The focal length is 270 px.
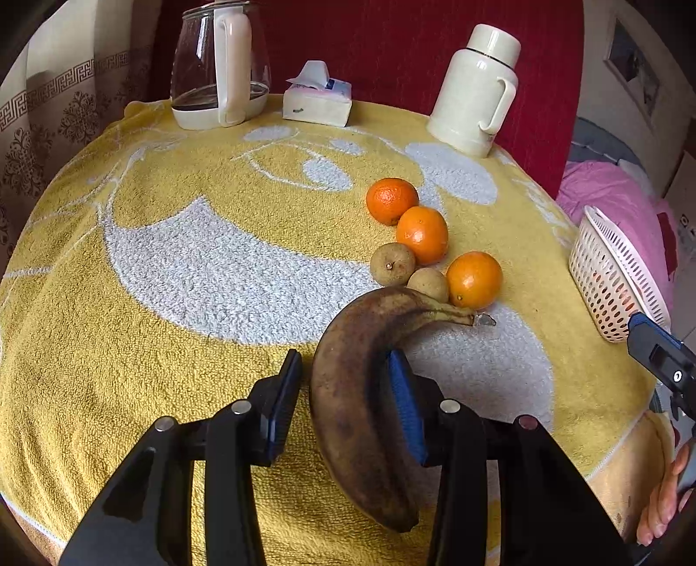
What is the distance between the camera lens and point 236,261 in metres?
0.16

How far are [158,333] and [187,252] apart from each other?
0.199ft

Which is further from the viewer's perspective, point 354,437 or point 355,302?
point 355,302

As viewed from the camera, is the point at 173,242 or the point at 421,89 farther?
the point at 421,89

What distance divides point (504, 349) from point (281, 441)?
0.490 feet

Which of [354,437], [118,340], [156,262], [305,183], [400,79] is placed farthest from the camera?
[400,79]

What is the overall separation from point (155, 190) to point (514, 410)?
0.32 meters

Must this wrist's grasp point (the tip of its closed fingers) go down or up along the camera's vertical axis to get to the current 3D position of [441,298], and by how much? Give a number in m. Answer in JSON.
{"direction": "up", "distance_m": 0.028}

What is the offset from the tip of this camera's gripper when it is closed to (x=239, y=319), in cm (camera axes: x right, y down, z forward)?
(-5.7, -1.8, 0.4)

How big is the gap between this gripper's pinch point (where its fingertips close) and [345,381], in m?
0.03

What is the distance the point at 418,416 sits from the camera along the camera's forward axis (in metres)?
0.07

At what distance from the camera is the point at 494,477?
97 millimetres

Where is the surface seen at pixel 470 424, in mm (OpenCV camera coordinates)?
(38, 42, 67)

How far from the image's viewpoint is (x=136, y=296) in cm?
12.6

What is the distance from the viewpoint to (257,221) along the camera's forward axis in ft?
0.59

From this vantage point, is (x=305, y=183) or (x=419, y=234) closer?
(x=419, y=234)

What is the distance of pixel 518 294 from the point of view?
0.19m

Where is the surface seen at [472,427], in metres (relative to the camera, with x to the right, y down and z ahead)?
(0.038, 0.042, 0.065)

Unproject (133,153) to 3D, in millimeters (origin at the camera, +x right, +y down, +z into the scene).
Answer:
(-244, -155, 207)

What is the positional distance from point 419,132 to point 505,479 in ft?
1.51

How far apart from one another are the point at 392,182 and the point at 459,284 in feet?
0.29

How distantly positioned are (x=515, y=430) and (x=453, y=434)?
0.02 meters

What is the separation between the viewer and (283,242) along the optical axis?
17.4 centimetres

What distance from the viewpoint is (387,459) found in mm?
84

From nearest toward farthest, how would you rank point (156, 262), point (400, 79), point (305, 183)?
point (156, 262)
point (305, 183)
point (400, 79)

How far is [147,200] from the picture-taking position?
0.17 m

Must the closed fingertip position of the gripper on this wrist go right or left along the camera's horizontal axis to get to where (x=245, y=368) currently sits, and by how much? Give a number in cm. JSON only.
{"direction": "left", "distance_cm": 4.8}
